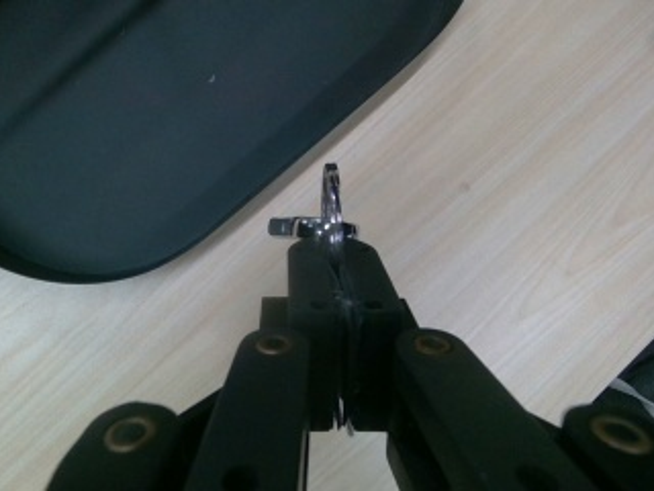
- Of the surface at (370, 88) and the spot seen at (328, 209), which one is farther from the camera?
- The surface at (370, 88).
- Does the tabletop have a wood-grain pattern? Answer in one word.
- Yes
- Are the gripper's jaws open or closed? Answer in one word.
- Closed
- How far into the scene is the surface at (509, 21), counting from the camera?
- Approx. 26.2 cm.
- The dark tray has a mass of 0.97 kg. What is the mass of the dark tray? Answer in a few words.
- 0.97 kg
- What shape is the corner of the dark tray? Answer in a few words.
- Rounded
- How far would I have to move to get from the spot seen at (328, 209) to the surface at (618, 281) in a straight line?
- Approx. 24.2 cm.
